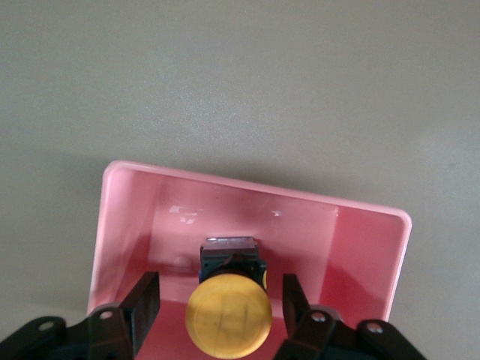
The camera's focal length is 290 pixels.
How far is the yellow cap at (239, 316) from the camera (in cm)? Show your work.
Actual span ≈ 3.8 cm
Edges: (186, 316), (271, 316)
Span in the image = 271 − 186 = 85 px
Distance = focal length × actual span ÷ span in the image = 290 × 3.8 ÷ 85 = 13.0 cm
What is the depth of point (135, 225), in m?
0.167
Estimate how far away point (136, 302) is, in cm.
12.2
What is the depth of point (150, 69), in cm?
19.3
